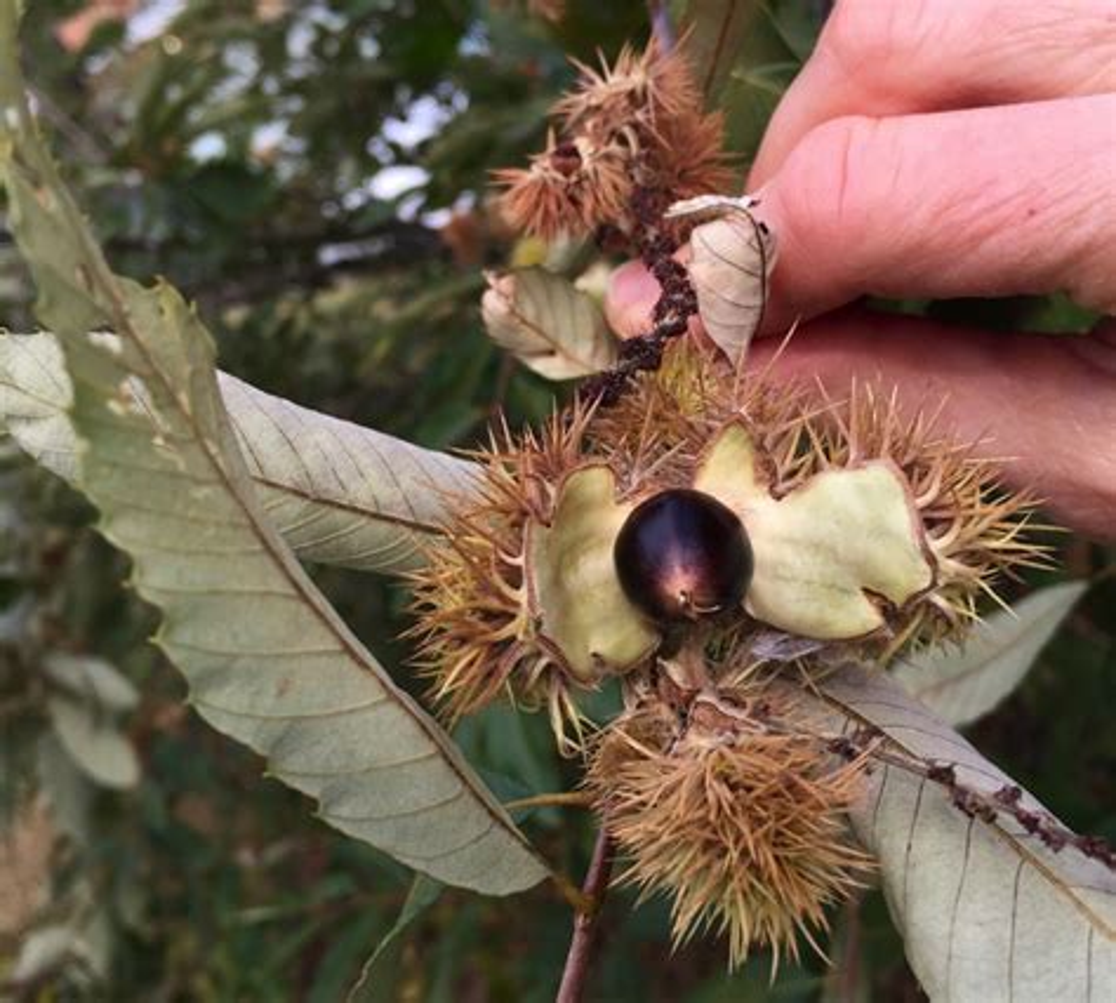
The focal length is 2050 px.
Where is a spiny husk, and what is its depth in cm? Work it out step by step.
Location: (665, 457)
Edge pixels: (415, 575), (990, 467)
Size in pixels = sqrt((990 - 415)^2 + (575 - 467)^2) = 585 px
True size ≈ 5.3 cm
Depth = focal length * true size / size in pixels = 2050 * 5.3 / 585 = 18.6 cm
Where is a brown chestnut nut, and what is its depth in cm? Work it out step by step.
Location: (683, 556)
Edge pixels: (615, 545), (752, 566)
Size in pixels = sqrt((752 - 615)^2 + (566 - 545)^2) = 139 px
True size ≈ 1.2 cm
Depth = focal length * true size / size in pixels = 2050 * 1.2 / 139 = 17.7 cm
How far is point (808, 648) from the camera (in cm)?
18.2
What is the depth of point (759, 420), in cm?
18.7
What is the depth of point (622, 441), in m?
0.19
